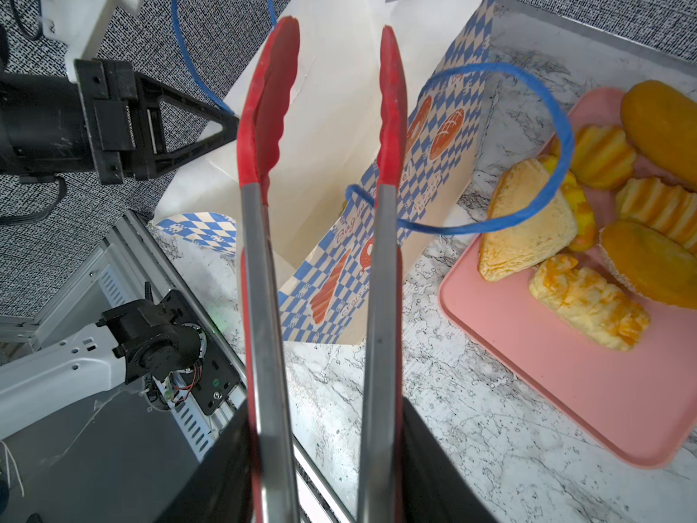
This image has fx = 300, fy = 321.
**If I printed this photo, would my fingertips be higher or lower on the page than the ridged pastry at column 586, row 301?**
In the photo, the fingertips appear lower than the ridged pastry at column 586, row 301.

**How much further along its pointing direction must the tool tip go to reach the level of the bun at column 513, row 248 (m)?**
0.265 m along the approach axis.

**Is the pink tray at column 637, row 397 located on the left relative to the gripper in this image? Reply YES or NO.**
NO

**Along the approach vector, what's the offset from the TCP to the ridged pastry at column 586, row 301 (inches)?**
8.1 in along the approach axis.

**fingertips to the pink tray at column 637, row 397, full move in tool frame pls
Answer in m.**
Using the gripper's own axes, the move from the fingertips to the pink tray at column 637, row 397 is 0.344 m to the right, 0.206 m down and 0.161 m forward.

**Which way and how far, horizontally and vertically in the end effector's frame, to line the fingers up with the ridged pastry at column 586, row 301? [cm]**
Move the gripper 28.8 cm to the right and 11.7 cm down.

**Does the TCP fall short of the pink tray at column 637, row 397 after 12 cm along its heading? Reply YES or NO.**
YES

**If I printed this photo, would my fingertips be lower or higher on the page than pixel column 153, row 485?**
The fingertips are higher in the photo.

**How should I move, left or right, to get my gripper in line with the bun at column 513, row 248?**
Right.

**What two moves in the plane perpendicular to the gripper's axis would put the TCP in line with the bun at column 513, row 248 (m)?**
The alignment correction needed for the bun at column 513, row 248 in the gripper's own frame is 0.233 m to the right and 0.088 m down.

